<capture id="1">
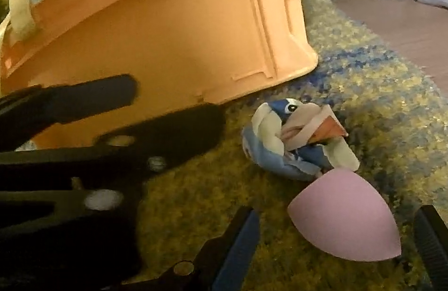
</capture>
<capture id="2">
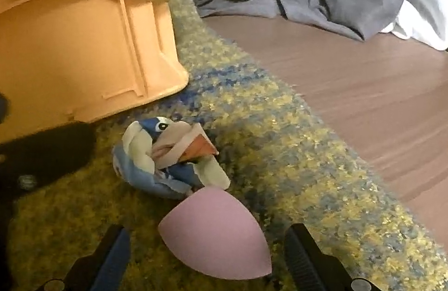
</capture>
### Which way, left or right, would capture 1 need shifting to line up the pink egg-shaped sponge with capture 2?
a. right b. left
b

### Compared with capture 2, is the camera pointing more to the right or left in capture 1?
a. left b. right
a

